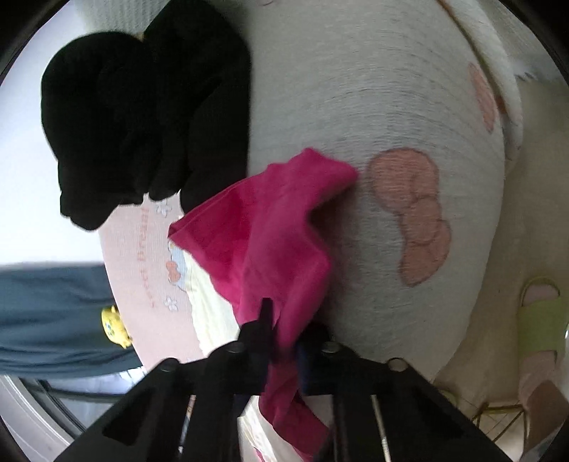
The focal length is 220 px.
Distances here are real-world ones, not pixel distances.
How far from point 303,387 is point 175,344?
2.904 ft

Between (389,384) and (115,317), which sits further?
(115,317)

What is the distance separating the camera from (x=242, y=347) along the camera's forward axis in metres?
0.076

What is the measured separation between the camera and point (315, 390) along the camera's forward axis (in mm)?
69

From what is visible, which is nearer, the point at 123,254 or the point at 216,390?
the point at 216,390

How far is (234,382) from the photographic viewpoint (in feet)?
0.216

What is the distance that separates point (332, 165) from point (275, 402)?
0.450 feet

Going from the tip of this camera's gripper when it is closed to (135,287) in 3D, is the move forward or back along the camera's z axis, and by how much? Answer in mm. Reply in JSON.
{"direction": "forward", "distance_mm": 525}

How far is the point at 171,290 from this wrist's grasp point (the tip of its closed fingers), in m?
0.692

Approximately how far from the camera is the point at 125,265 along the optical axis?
0.625 metres

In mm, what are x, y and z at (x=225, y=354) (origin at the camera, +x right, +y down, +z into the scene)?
(-22, 41, 72)

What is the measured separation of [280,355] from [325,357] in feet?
0.098

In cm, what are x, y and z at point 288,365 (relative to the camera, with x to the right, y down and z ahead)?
(0.2, 6.1, 9.8)

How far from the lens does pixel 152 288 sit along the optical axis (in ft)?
2.206

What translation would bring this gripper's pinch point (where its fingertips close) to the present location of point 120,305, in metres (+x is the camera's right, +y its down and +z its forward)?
(-0.635, 0.203, 0.512)

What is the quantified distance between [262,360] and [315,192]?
70 millimetres

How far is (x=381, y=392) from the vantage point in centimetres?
6.1

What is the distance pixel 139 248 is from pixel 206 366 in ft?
2.395

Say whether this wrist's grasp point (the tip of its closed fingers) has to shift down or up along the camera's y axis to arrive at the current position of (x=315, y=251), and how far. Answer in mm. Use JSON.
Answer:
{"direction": "up", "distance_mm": 33}

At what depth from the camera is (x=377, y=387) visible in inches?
2.41

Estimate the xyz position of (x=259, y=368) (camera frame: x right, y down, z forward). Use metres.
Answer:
(-0.010, 0.047, 0.073)

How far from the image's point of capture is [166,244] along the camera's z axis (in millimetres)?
637

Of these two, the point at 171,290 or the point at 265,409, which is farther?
the point at 171,290

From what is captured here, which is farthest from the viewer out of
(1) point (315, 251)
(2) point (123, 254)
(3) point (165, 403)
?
(2) point (123, 254)

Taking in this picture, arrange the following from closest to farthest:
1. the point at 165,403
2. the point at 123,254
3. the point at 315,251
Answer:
the point at 165,403, the point at 315,251, the point at 123,254

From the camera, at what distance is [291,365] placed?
0.322ft

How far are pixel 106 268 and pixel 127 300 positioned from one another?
0.480ft
